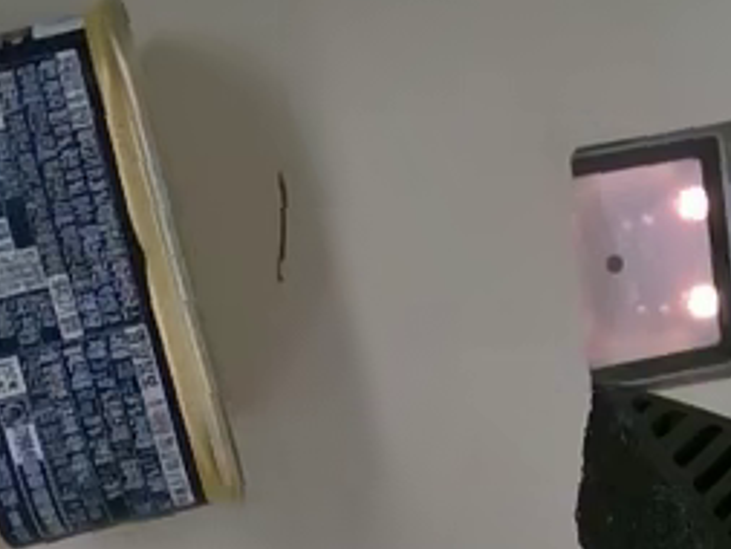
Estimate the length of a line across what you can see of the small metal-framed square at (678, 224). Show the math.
Physical size ≈ 5.9 cm
Edge pixels: (671, 134), (690, 378)
Size in the image = √((690 − 671)² + (378 − 134)²) = 245 px
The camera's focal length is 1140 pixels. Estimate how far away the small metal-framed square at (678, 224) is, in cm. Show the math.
Depth = focal length × physical size ÷ size in the image = 1140 × 5.9 ÷ 245 = 27.5 cm
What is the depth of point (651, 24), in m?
0.259
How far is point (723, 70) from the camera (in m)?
0.264
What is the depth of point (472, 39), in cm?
25.4
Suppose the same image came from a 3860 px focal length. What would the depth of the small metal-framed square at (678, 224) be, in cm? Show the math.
Depth = focal length × physical size ÷ size in the image = 3860 × 5.9 ÷ 245 = 93.0 cm
